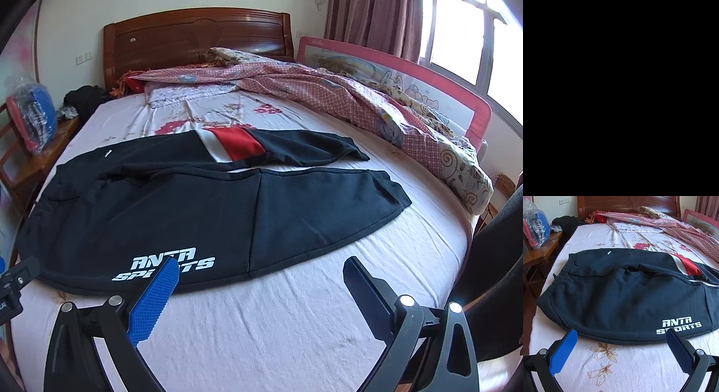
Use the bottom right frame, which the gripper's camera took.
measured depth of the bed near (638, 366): 16.7 centimeters.
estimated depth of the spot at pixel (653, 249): 50.0 centimeters.
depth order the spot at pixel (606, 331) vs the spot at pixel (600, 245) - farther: The spot at pixel (600, 245).
